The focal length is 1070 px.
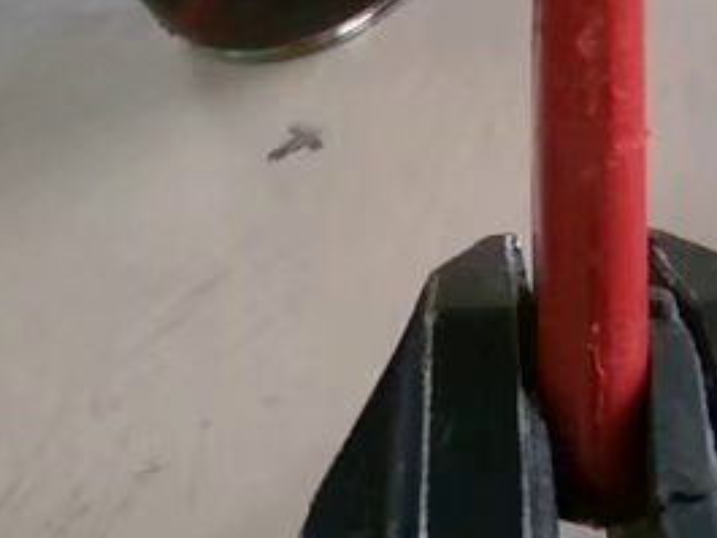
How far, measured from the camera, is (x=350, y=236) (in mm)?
155

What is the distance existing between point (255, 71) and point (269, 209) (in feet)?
0.107

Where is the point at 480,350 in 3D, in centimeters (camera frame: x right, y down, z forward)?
(0.8, 0.5, 7.3)

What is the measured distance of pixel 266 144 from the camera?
17.3cm

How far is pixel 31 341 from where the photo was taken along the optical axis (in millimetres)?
165

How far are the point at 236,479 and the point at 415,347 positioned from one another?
6.9 centimetres

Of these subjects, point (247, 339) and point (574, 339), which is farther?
point (247, 339)

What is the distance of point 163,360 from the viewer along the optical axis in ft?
0.506

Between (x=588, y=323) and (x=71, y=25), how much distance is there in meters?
0.167

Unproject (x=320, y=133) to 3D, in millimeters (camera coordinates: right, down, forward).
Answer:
(-6, -22, 170)

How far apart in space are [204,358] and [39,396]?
2.6 centimetres

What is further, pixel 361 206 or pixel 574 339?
pixel 361 206

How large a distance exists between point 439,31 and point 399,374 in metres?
0.111

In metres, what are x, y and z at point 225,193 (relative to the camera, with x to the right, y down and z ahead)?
(-0.020, -0.012, 0.170)

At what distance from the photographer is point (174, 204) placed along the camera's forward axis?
0.172 meters

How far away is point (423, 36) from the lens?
6.91 inches

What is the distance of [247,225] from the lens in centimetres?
16.3

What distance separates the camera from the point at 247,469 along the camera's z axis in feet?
0.456

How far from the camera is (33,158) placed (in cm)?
19.0
